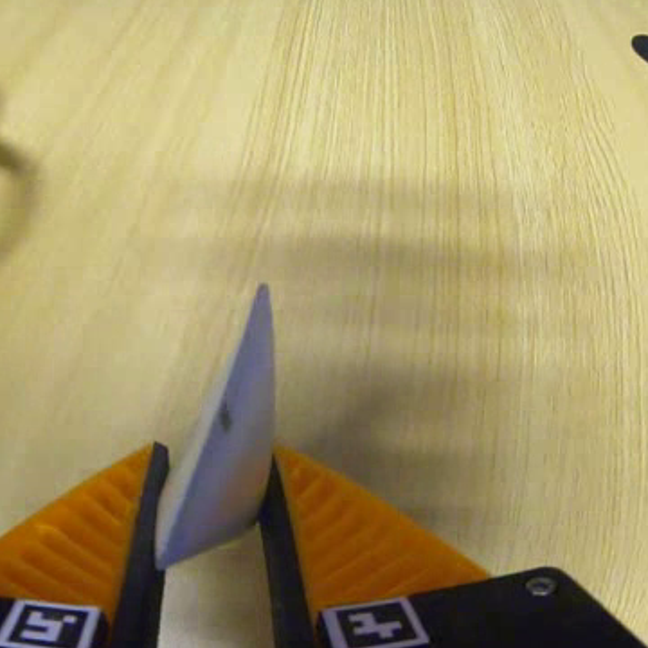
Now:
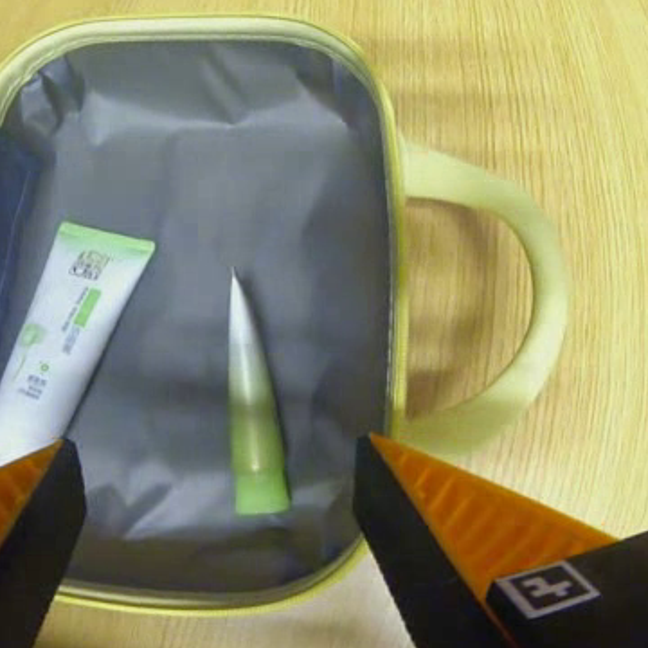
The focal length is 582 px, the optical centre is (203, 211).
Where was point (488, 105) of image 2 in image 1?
[79, 107]
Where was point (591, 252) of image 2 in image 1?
[101, 213]
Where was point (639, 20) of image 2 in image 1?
[278, 42]
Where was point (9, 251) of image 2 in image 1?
out of view
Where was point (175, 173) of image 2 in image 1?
out of view
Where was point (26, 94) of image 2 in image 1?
out of view
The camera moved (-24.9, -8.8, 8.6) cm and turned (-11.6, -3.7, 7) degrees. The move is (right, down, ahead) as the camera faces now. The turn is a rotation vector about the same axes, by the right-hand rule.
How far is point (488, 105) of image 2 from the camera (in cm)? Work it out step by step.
Same point in image 1: (79, 107)
Lens distortion: too large to triangulate
Depth by eye ≈ 31.2 cm
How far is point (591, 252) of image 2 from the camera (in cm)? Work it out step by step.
Same point in image 1: (101, 213)
Lens distortion: too large to triangulate
Depth by eye ≈ 26.1 cm
